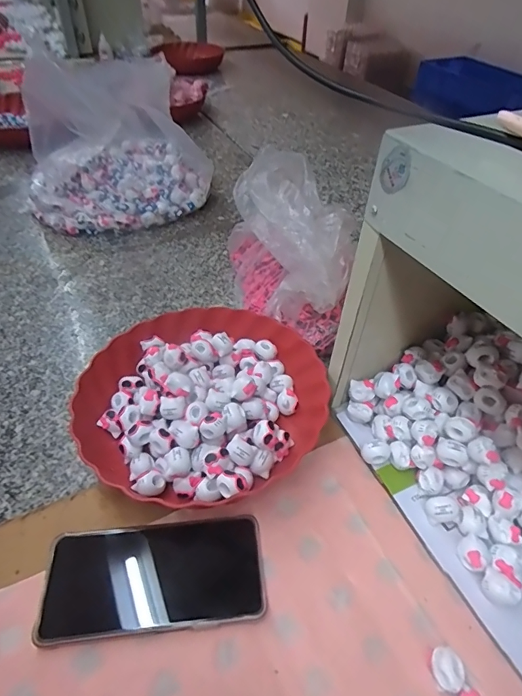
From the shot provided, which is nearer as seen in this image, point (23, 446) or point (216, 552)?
point (216, 552)

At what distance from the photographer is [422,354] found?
1.372ft

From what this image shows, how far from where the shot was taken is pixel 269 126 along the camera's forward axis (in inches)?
39.63

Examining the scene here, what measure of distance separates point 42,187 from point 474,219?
1.959 ft

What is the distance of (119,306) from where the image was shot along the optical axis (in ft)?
1.858

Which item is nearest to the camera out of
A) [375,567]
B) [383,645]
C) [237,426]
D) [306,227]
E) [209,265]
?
[383,645]

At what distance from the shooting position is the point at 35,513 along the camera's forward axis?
370mm

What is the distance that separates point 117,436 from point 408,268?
307 mm

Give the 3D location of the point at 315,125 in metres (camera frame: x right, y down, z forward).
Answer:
(0.132, -0.543, 1.052)

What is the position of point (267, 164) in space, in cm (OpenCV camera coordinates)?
(0.8, -20.1, 47.1)

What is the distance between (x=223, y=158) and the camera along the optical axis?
0.885 metres

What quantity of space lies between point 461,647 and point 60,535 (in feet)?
1.038

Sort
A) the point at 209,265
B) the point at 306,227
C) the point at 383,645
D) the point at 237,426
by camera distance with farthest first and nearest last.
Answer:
1. the point at 209,265
2. the point at 306,227
3. the point at 237,426
4. the point at 383,645

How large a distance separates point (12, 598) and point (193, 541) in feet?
0.442

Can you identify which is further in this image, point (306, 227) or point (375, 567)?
point (306, 227)

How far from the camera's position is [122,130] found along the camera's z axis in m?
0.692

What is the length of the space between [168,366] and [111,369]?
0.199 ft

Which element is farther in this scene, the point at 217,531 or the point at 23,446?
the point at 23,446

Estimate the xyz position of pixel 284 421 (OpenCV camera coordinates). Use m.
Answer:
(0.025, 0.077, 0.448)

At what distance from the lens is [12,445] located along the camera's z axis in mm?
415

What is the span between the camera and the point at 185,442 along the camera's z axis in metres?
0.375

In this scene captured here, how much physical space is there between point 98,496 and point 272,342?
237 mm

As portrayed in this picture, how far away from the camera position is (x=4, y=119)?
3.003ft
